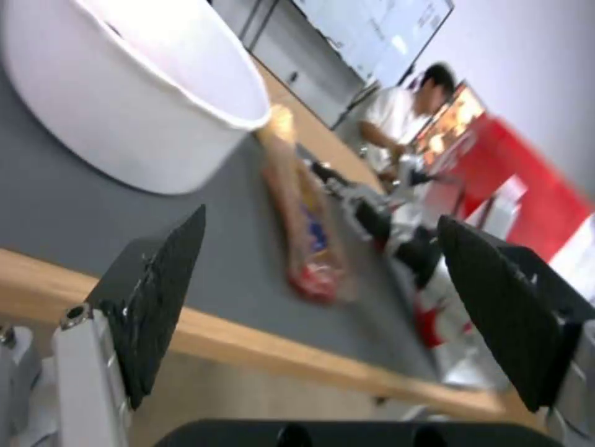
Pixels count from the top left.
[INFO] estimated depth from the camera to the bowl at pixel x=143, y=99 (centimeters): 20.9
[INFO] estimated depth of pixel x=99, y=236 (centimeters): 21.6
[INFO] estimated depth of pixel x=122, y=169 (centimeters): 24.4
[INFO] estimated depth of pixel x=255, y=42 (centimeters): 285.8
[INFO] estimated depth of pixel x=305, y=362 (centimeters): 29.4
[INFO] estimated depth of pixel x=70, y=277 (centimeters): 19.0
